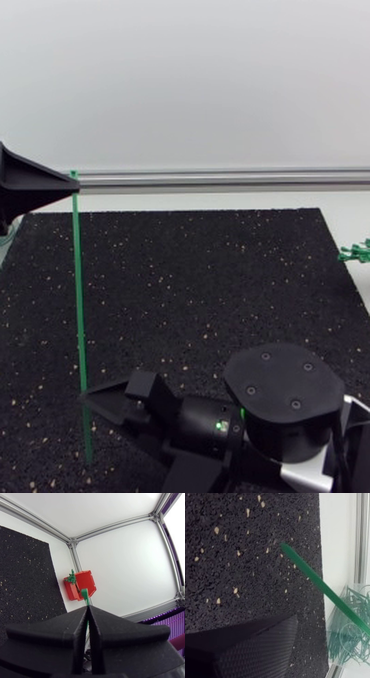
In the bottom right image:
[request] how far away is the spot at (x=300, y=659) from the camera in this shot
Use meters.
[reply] 0.348 meters
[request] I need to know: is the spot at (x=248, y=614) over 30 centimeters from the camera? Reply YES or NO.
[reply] NO
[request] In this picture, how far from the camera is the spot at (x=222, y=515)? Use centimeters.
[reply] 15.1 centimeters
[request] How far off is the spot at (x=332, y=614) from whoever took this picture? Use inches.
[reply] 20.3 inches
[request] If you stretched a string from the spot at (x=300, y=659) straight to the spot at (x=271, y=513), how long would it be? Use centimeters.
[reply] 25.7 centimeters
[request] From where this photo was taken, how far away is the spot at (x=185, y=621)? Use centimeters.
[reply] 13.9 centimeters
